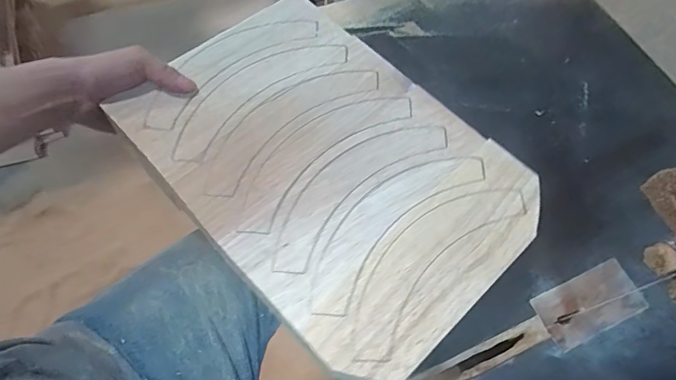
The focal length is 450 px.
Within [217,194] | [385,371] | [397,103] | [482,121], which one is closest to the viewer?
[385,371]

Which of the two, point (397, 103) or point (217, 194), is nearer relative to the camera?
point (217, 194)

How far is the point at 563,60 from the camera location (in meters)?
0.603

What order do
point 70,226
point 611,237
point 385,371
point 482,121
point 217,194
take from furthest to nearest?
point 70,226 > point 482,121 > point 611,237 > point 217,194 > point 385,371

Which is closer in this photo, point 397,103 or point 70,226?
point 397,103

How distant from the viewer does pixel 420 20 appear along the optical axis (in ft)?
2.034

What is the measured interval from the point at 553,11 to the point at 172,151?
567 millimetres

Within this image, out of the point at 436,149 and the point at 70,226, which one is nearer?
the point at 436,149

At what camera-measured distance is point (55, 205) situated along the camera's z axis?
4.255ft

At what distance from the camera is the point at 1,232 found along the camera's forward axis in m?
1.290

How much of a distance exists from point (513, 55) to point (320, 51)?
29.3cm

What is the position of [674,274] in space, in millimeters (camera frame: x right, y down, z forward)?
(233, 59, 304)

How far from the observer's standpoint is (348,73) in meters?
0.448

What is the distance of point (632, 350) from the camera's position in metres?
0.424

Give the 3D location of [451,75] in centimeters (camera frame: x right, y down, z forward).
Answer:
(14.8, -15.0, 58.3)

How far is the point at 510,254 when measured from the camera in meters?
0.367

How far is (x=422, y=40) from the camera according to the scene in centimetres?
60.7

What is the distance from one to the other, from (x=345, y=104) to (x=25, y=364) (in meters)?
0.347

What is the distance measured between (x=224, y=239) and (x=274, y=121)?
0.399ft

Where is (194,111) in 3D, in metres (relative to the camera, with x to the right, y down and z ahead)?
(-0.133, -0.073, 0.415)

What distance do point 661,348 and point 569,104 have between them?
299 millimetres

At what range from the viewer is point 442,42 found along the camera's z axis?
60.4 centimetres

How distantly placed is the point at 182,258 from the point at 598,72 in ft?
1.876
